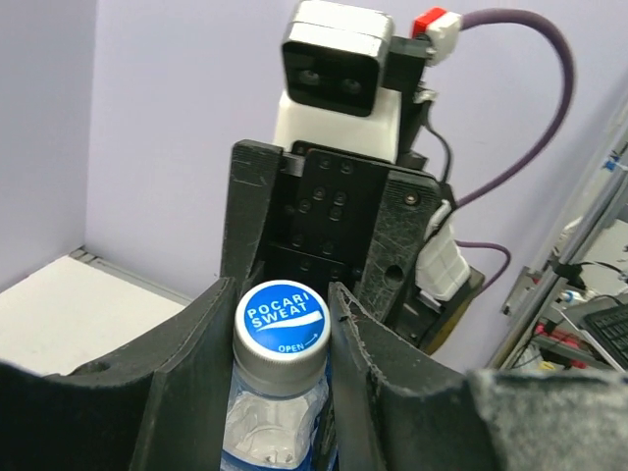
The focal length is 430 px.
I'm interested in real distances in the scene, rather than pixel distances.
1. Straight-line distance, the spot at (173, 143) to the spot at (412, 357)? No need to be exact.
about 94 centimeters
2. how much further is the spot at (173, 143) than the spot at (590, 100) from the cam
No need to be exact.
about 16 centimeters
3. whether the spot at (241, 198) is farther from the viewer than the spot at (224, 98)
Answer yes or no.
no
